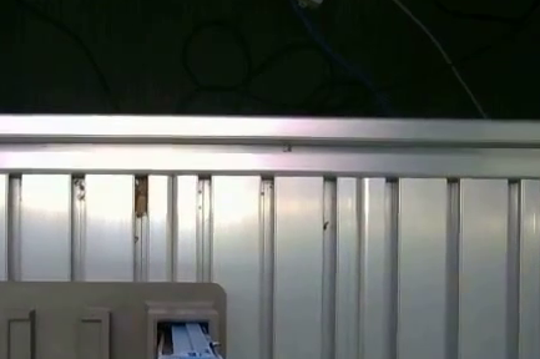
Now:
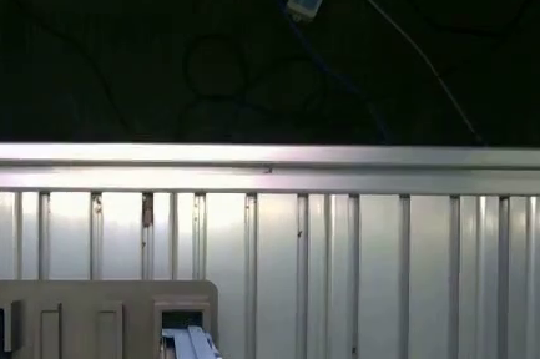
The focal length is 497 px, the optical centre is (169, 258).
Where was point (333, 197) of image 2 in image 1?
[367, 181]
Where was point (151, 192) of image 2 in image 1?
[145, 175]
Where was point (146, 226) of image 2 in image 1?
[139, 216]
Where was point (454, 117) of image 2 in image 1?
[470, 109]
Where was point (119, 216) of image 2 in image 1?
[106, 206]
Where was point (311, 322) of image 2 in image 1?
[339, 332]
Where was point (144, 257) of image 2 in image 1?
[136, 255]
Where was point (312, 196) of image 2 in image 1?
[341, 179]
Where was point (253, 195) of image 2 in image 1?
[270, 178]
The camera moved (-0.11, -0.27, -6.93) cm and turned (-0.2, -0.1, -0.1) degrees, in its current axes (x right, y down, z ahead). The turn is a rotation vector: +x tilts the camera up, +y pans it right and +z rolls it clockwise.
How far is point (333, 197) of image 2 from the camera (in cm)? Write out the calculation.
In image 1: (367, 181)
Lens distortion: small
Corrected for the turn = (367, 181) rotated by (0.2, 0.1, 0.1) degrees = (368, 180)
Parallax in x = 368 − 333 = 35 px
Pixels from centre = 368 − 169 = 199 px
Depth = (focal length × move right − pixels from centre × move ahead) ÷ parallax = (497 × (-0.11) − 199 × (-6.93)) ÷ 35 = (-54.67 − (-1379.07)) ÷ 35 = 1324.4 ÷ 35 = 37.8 cm
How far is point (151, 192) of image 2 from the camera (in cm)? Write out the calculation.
In image 1: (145, 175)
Lens distortion: small
Corrected for the turn = (145, 175) rotated by (0.2, 0.1, 0.1) degrees = (146, 173)
Parallax in y = 173 − 192 = -19 px
Pixels from centre = 173 − 258 = -85 px
Depth = (focal length × move down − pixels from centre × move ahead) ÷ parallax = (497 × (-0.27) − (-85) × (-6.93)) ÷ (-19) = (-134.19 − 589.05) ÷ (-19) = -723.24 ÷ (-19) = 38.1 cm
